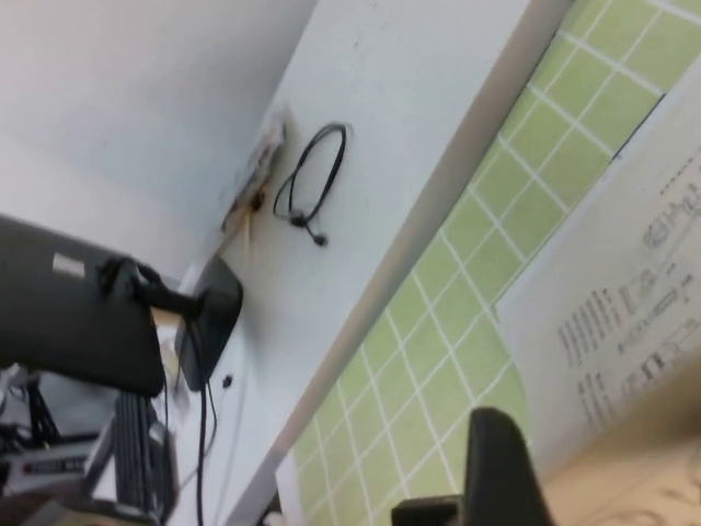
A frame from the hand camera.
Input: What's the distance from my viewpoint to point column 167, row 87 in millimeters? Just the number.
Output: 1128
Input: Is point column 412, row 460 at less than 200 millimetres from the camera? (yes/no)
Output: no
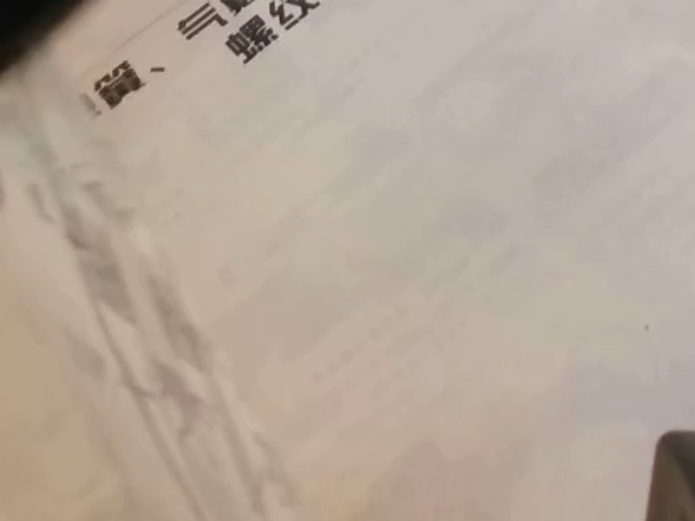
Input: What's the distance from my viewpoint to point column 434, row 429 in millimeters? Just the number.
Output: 213
Input: Is point column 136, row 469 at less than 500 millimetres from the camera? (yes/no)
Output: yes
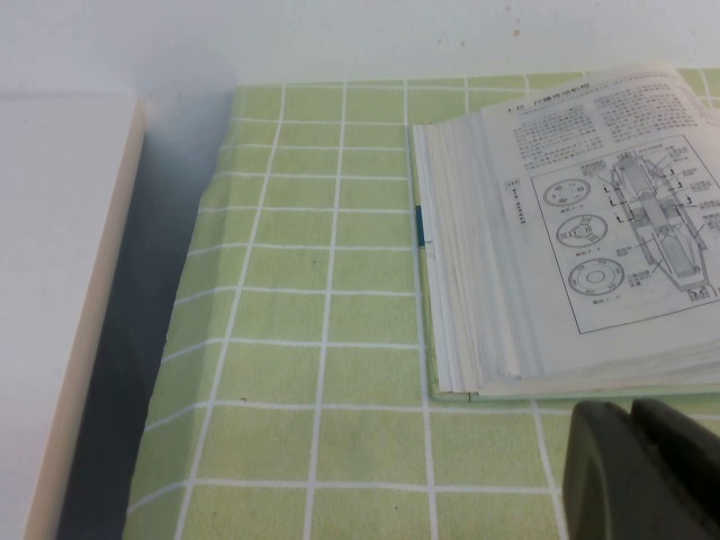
Input: What's the distance from my viewpoint to point column 97, row 127 in millimeters? Just the number.
Output: 549
Input: Is point column 19, row 92 at less than 300 millimetres from the camera? (yes/no)
Output: no
